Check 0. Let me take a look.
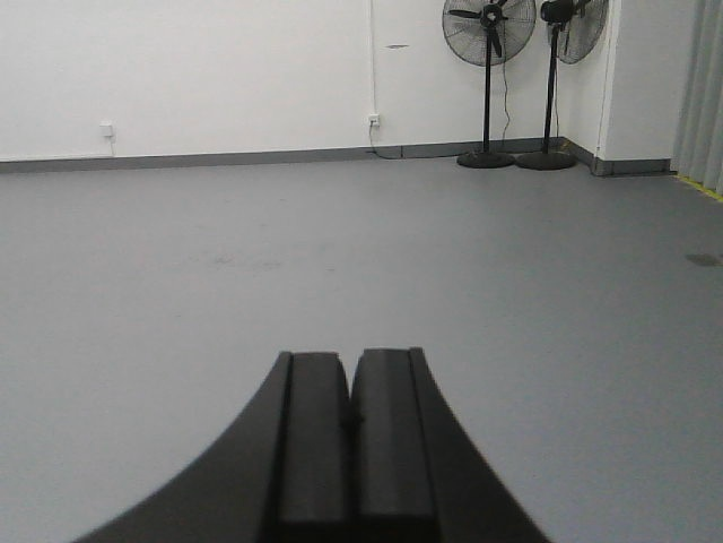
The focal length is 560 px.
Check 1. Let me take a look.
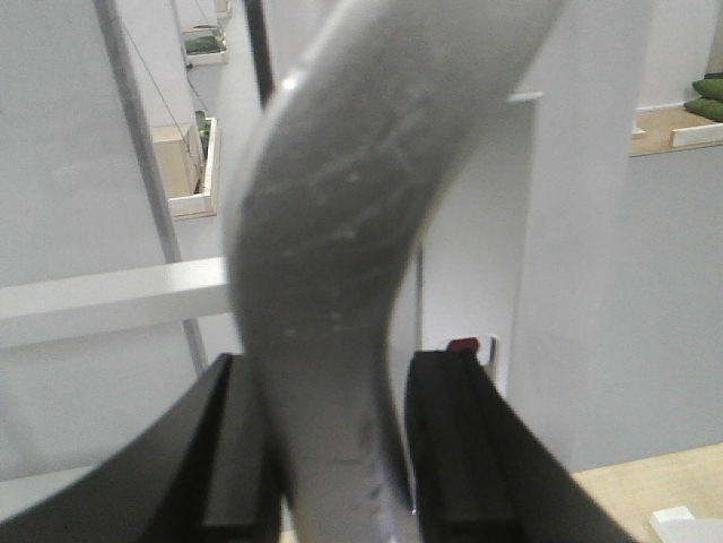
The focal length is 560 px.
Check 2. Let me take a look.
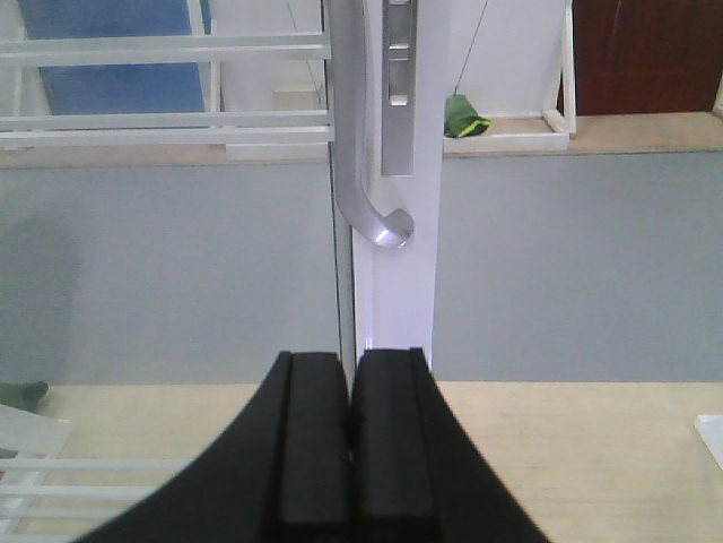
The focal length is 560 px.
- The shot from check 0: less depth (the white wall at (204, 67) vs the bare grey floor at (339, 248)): the bare grey floor
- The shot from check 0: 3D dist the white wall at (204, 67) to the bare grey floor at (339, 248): 2.23 metres
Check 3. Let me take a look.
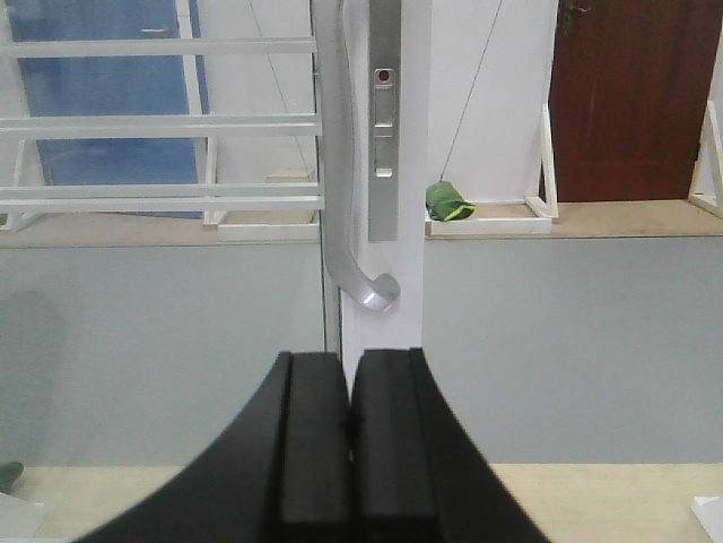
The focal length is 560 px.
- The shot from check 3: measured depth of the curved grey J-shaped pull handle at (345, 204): 0.50 metres
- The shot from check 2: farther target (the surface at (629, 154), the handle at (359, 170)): the surface at (629, 154)
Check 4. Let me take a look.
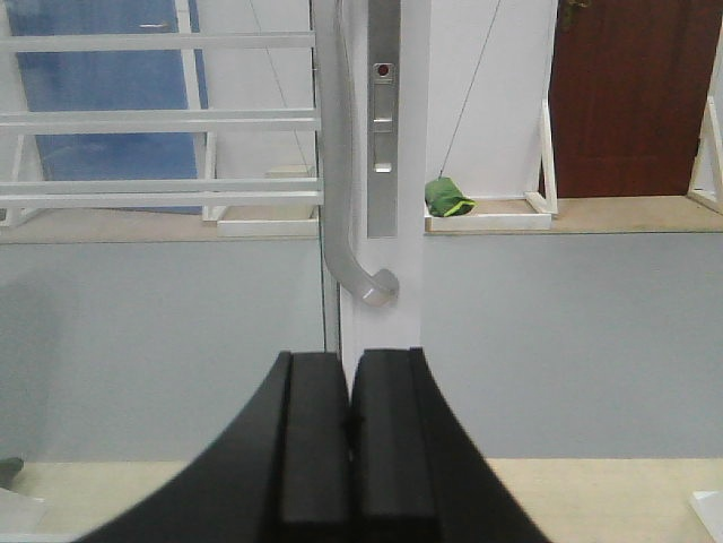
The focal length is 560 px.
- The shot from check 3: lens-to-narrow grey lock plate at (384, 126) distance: 0.47 metres
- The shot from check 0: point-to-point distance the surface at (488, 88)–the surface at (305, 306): 2.45 metres
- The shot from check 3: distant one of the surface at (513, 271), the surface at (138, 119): the surface at (513, 271)
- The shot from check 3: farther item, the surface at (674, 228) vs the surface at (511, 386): the surface at (674, 228)
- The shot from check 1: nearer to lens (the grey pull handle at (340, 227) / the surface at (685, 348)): the grey pull handle at (340, 227)
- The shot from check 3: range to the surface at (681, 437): 1.42 metres
